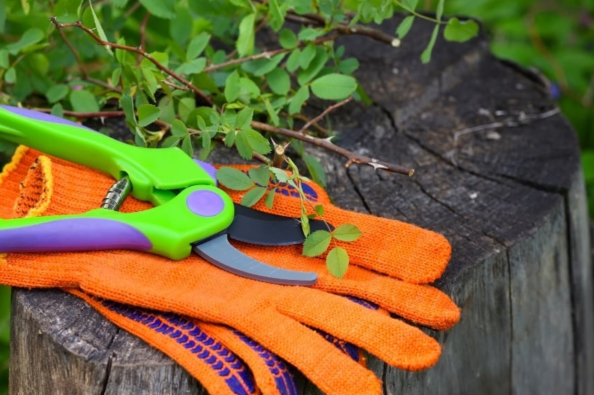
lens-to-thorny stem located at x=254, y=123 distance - 63.8cm
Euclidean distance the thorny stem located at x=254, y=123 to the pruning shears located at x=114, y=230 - 11.7cm
